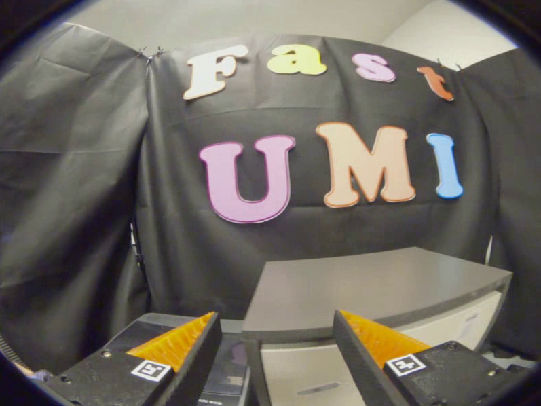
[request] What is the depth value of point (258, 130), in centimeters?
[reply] The camera's distance to point (258, 130) comes out to 36.8 cm.
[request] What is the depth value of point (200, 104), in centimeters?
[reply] The camera's distance to point (200, 104) comes out to 38.9 cm.
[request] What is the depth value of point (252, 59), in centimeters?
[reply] The camera's distance to point (252, 59) comes out to 37.2 cm.
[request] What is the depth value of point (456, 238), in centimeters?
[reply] The camera's distance to point (456, 238) comes out to 32.4 cm.
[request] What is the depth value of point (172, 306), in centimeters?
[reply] The camera's distance to point (172, 306) comes out to 36.7 cm.
